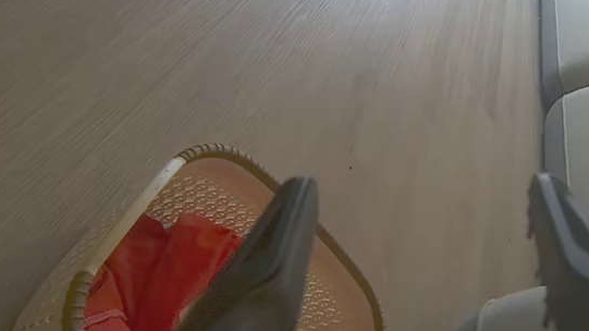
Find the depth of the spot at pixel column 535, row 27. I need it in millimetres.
about 2191 millimetres
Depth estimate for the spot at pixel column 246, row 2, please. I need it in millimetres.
about 838 millimetres
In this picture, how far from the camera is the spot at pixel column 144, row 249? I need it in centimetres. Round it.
about 53 centimetres
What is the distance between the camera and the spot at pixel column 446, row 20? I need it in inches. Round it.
about 56 inches
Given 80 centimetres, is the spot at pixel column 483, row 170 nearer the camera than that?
no
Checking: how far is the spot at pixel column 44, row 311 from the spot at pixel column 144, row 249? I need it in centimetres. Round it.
about 11 centimetres
